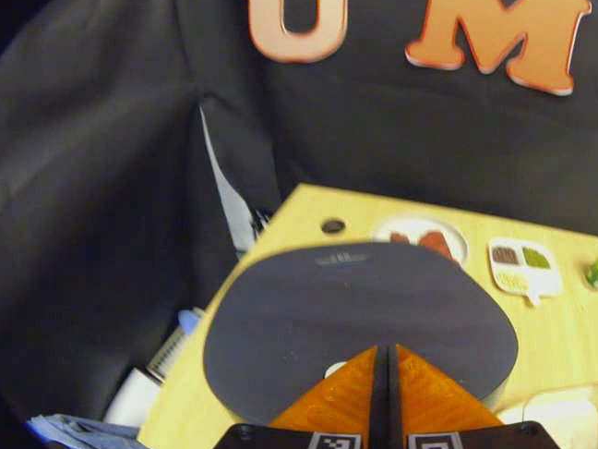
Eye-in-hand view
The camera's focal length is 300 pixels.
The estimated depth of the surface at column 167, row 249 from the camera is 0.959 metres.
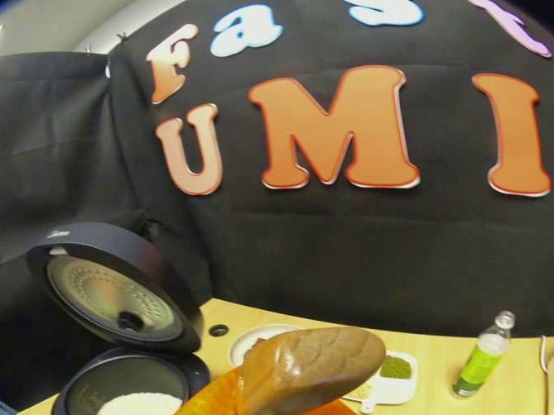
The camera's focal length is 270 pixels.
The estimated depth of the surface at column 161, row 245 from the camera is 0.951 metres.
